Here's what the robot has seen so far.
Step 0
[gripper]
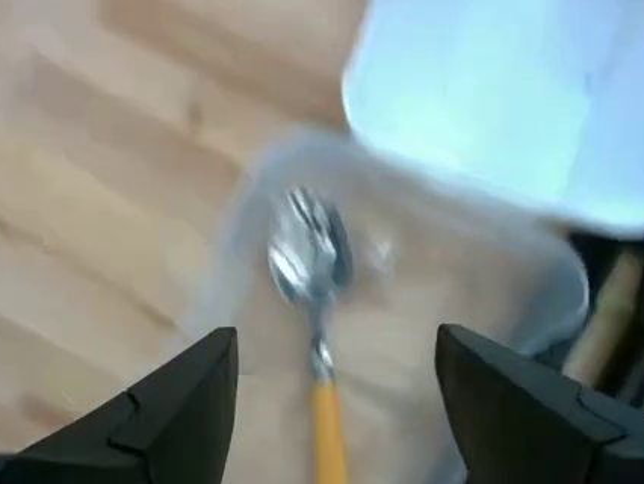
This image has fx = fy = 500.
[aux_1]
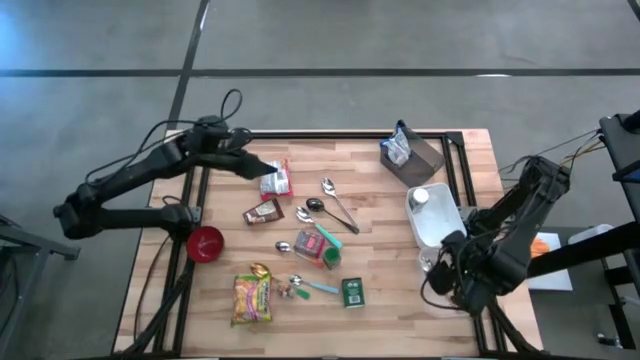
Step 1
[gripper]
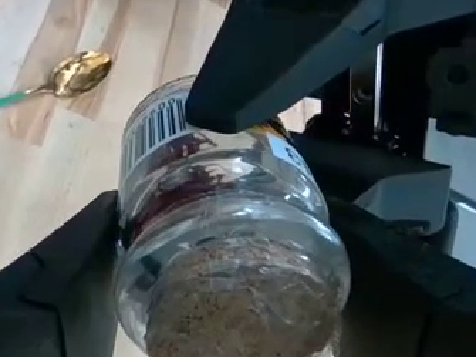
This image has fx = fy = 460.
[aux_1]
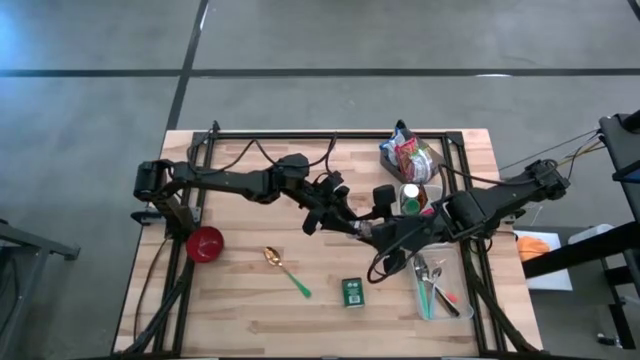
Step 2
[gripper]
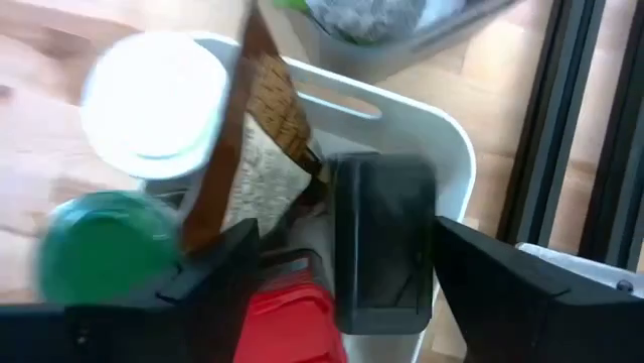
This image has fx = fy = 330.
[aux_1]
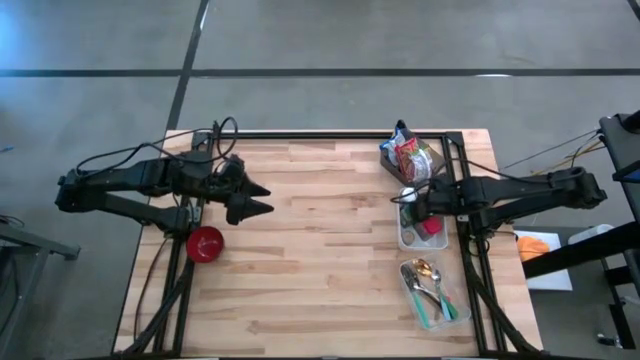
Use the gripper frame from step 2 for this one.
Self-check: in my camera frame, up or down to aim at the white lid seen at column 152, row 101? For pointing at the white lid seen at column 152, row 101, the required shift in the wrist image is up.
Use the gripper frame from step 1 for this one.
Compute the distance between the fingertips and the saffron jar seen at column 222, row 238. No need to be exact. The gap from the gripper tips to the saffron jar seen at column 222, row 238 is around 4cm.
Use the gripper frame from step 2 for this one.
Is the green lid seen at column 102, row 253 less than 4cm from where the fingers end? Nope.
